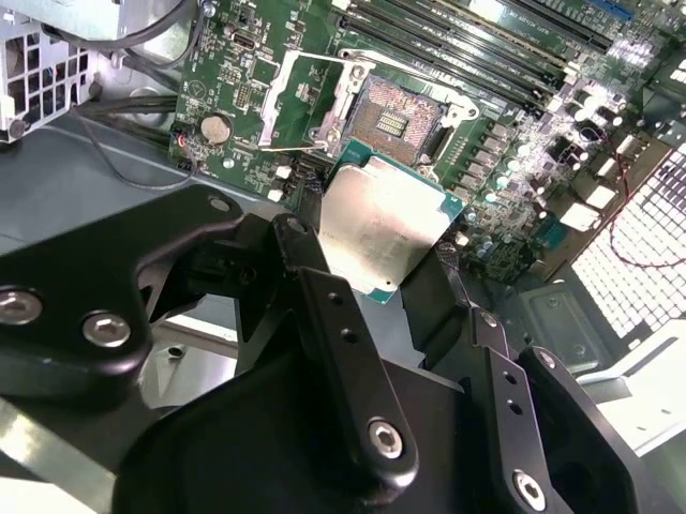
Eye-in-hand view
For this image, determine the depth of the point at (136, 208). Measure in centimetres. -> 9.0
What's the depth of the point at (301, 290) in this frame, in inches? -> 3.5
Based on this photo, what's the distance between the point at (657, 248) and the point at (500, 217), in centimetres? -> 10.9
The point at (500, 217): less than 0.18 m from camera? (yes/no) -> No.
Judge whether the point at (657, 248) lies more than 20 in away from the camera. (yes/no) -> No.
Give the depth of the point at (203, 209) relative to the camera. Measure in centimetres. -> 10.0
